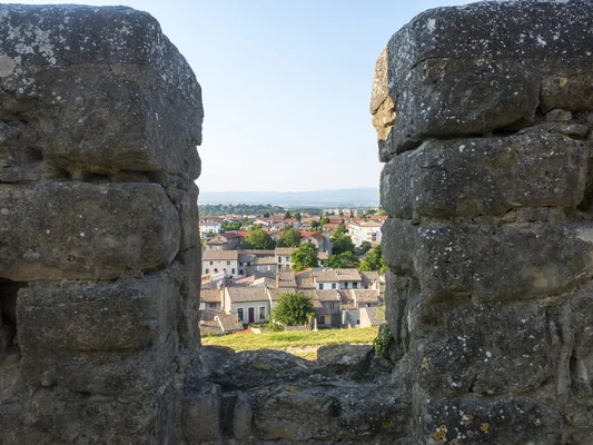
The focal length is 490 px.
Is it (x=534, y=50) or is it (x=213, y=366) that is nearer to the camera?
(x=534, y=50)

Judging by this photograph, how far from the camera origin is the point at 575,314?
231 centimetres

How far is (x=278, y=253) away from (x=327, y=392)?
5330cm

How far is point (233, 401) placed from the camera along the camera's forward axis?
267cm

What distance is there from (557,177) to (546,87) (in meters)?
0.43

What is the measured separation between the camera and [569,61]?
7.44 ft

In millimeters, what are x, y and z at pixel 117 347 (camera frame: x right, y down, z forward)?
(-825, 577, 2228)

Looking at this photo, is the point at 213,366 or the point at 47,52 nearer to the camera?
the point at 47,52

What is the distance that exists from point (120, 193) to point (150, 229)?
21cm

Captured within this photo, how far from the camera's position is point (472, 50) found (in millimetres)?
2231

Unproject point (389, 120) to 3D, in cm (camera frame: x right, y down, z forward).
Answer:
(54, -59, 284)

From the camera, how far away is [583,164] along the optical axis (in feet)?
7.49

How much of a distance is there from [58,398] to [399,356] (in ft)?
6.06

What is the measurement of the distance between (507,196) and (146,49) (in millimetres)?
1796

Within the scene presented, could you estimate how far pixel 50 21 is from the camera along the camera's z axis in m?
2.22

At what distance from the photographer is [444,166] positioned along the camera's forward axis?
222cm

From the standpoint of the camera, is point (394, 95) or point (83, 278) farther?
point (394, 95)

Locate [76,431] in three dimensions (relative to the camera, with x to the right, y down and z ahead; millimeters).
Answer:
(-1028, 974, 2255)

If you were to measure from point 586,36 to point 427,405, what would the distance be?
6.15ft

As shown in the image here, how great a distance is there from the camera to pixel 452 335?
229 cm

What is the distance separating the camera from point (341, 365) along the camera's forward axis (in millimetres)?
3005
